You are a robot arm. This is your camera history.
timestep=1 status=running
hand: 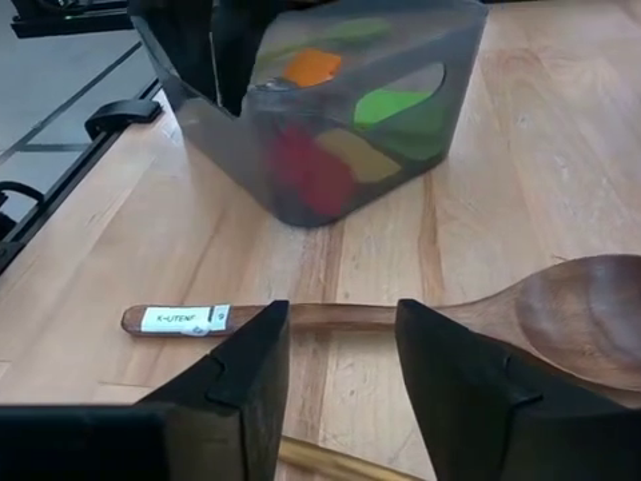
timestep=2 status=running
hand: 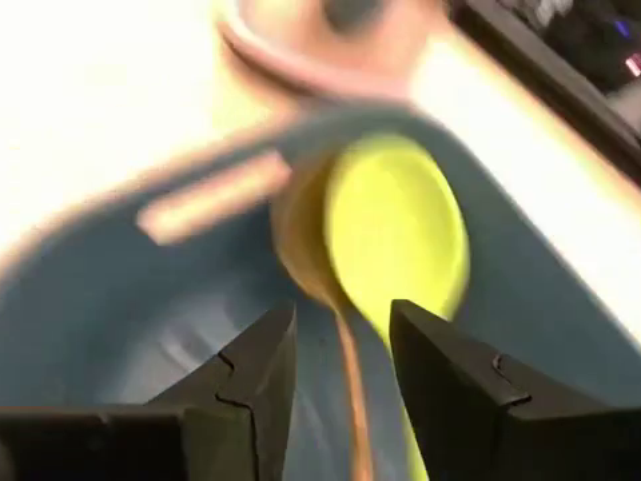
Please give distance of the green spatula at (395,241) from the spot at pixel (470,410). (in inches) 3.3 inches
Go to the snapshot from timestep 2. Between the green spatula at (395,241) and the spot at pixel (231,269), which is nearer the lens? the green spatula at (395,241)
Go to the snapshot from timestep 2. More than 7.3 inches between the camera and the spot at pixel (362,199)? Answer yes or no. no
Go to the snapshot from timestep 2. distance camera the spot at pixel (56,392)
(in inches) 5.6 inches
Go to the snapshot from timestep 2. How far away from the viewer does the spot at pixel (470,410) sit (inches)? 2.6 inches
